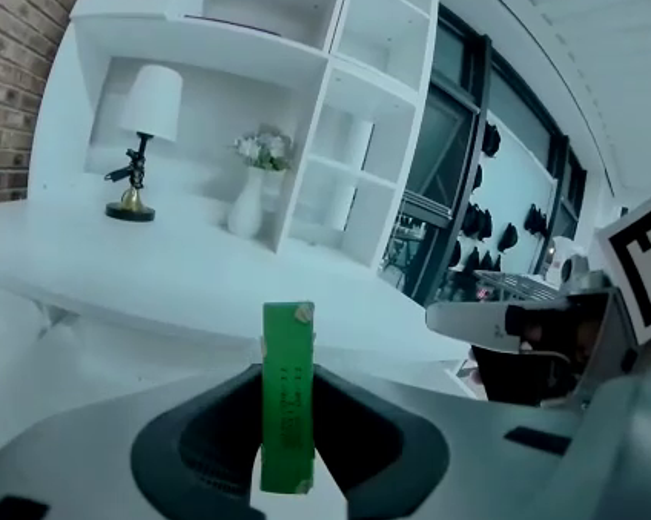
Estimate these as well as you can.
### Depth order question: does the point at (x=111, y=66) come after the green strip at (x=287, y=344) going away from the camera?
yep

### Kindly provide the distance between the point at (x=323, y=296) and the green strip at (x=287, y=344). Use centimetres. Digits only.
27.2

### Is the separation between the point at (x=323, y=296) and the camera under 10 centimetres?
nope

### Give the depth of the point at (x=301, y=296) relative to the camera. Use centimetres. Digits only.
34.1

